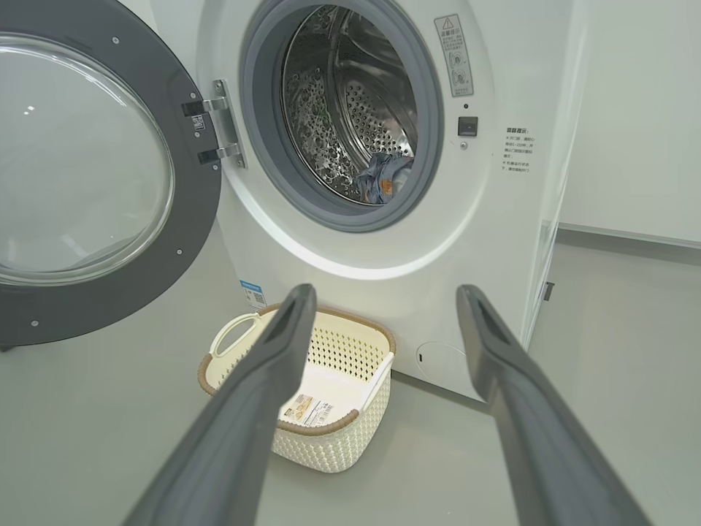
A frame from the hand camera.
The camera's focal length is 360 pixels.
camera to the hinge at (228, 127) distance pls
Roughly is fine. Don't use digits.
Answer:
Twenty-four inches.
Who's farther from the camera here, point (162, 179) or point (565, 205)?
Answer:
Point (565, 205).
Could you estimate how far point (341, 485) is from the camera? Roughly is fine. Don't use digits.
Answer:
Twenty inches.
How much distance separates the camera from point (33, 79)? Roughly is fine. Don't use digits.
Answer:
Seventeen inches.
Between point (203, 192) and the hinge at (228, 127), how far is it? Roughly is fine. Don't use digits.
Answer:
Four inches.
